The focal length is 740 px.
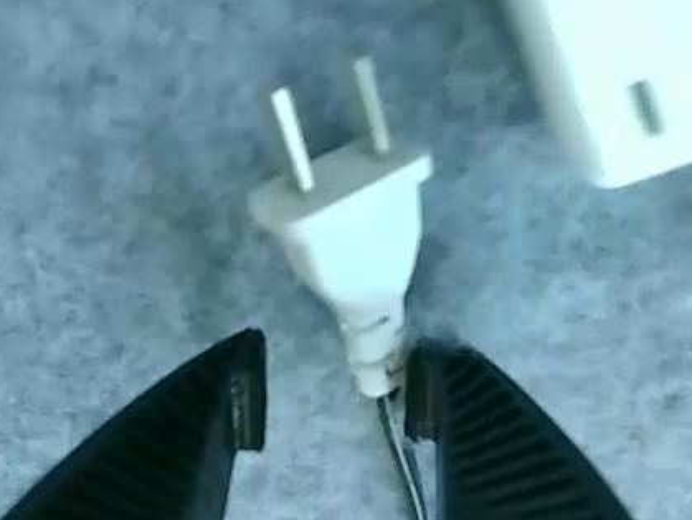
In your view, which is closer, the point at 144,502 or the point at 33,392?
the point at 144,502

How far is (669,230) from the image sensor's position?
0.117 m

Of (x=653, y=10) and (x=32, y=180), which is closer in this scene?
(x=653, y=10)

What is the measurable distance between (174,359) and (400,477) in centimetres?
4.8

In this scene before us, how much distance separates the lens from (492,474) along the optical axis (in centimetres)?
9.6

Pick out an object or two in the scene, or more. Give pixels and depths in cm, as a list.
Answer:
- two-prong plug (344, 225): 10.6 cm

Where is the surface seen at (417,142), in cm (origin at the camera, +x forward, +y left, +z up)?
(11.0, -1.1, 1.7)

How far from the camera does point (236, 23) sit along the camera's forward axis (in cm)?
10.0

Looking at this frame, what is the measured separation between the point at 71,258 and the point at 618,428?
9.8 centimetres

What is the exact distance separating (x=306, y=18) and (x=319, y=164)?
0.070ft

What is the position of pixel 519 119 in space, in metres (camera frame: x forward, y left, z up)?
(0.108, -0.025, 0.021)

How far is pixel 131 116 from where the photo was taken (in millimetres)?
106

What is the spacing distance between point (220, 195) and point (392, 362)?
0.132 ft

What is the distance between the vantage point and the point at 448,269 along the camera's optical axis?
0.393 ft

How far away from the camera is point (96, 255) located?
11.7cm

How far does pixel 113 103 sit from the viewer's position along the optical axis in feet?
0.345

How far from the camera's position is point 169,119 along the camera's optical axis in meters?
0.107
